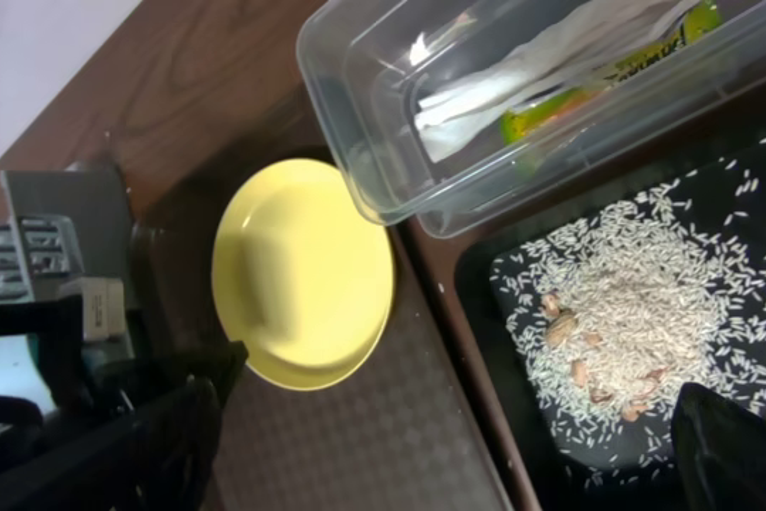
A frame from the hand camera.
Q1. Does the end effector need a leftward or rightward shift to align with the yellow plate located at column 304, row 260?
A1. From what I can see, left.

Q2. tcp to the yellow plate along the approach axis, how far
A2. About 11 inches.

